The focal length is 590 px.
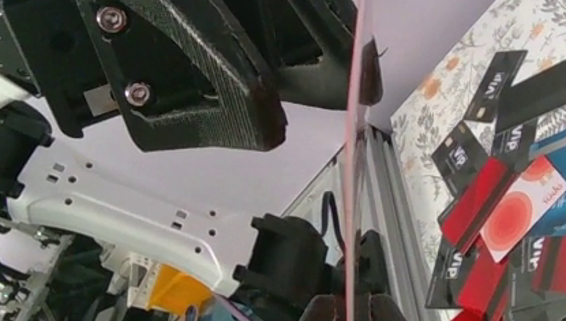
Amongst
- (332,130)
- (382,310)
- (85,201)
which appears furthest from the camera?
(332,130)

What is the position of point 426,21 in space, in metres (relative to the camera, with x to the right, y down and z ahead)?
(0.184, -0.178, 0.725)

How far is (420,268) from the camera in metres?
0.56

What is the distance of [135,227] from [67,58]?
1.048 feet

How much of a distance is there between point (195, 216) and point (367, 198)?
27.4 cm

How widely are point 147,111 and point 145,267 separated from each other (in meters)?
1.05

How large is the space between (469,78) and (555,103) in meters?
0.15

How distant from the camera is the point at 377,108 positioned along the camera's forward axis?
31.28 inches

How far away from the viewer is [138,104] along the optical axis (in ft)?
0.51

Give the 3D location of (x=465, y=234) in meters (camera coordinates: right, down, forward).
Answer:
(0.165, 0.066, 0.518)

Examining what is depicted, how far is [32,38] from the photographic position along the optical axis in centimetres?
16.4

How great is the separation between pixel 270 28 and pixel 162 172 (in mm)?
737

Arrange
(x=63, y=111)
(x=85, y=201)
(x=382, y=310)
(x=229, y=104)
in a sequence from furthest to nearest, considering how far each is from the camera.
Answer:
(x=85, y=201), (x=63, y=111), (x=229, y=104), (x=382, y=310)

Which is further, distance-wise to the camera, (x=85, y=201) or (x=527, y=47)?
(x=527, y=47)

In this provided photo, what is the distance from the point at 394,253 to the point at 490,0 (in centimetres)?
34.7

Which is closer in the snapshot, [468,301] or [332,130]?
[468,301]

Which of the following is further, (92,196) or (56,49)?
(92,196)

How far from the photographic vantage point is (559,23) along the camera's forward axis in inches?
21.16

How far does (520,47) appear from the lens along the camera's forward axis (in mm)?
579

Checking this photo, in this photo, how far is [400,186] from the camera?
0.66 meters

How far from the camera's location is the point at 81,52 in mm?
172

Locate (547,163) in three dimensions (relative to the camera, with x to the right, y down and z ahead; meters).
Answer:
(0.218, 0.003, 0.463)

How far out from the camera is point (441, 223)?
0.56 m
